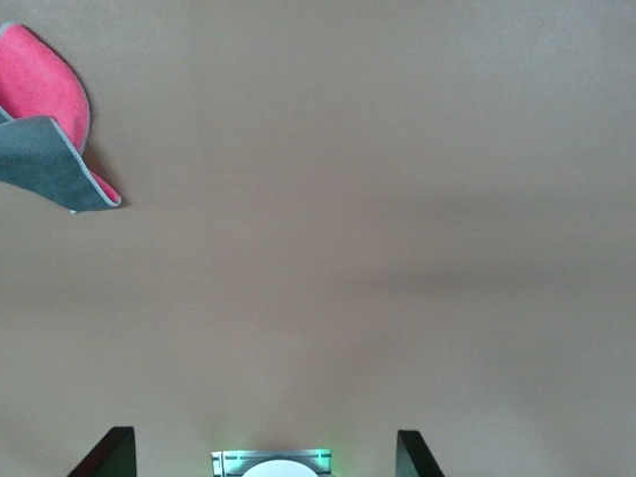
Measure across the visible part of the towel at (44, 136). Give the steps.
Real size ≈ 14.6 cm
Opposite edges: (21, 187), (74, 72)
Apparent size = √((74 - 21)² + (187 - 72)²) = 127 px
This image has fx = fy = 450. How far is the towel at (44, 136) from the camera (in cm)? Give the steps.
Depth = focal length × real size / apparent size = 450 × 14.6 / 127 = 51.7 cm
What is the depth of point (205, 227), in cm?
57.4
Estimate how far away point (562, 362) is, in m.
0.677
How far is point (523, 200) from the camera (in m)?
0.575
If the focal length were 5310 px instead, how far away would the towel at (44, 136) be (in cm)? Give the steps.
Depth = focal length × real size / apparent size = 5310 × 14.6 / 127 = 610.4 cm
